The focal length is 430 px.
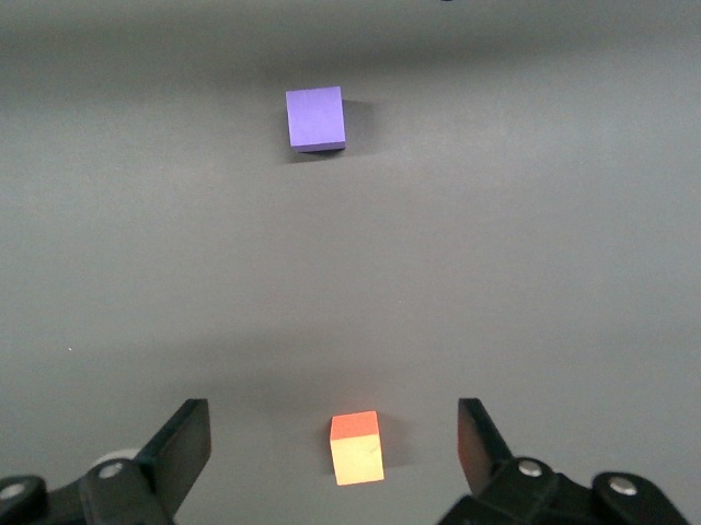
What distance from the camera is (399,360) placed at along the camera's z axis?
56.9 centimetres

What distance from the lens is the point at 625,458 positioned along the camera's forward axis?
585 mm

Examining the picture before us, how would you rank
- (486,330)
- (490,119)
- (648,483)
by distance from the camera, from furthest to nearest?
(486,330) > (490,119) > (648,483)

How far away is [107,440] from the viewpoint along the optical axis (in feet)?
1.931

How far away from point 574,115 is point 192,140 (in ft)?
1.574

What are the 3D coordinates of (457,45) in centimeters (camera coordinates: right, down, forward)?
(12.7, -26.8, 51.4)

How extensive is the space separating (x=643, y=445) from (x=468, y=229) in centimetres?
39.4

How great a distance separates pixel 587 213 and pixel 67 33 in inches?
27.10

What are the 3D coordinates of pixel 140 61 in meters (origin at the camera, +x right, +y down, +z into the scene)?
(-0.263, -0.251, 0.520)

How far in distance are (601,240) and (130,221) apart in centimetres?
61.1

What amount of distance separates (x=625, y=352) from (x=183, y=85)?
0.672 m

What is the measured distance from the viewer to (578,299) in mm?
555

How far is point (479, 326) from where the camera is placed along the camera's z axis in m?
0.561

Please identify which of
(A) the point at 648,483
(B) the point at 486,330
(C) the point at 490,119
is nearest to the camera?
(A) the point at 648,483

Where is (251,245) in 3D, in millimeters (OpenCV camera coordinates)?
(-132, -24, 550)

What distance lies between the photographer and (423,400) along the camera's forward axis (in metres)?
0.576

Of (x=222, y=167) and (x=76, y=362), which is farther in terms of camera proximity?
(x=76, y=362)

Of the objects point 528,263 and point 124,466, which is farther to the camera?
point 528,263

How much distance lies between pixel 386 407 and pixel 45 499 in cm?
50.9

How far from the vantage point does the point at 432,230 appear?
54.5 centimetres

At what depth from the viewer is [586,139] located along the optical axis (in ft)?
1.730

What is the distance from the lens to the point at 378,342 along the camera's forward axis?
0.566m
